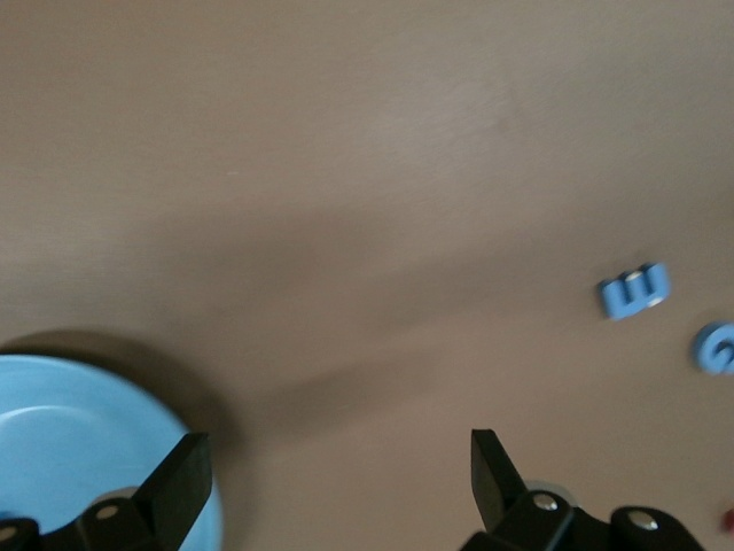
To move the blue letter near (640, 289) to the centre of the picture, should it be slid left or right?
Left
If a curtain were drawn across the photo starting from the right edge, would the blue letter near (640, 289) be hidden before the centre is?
Yes
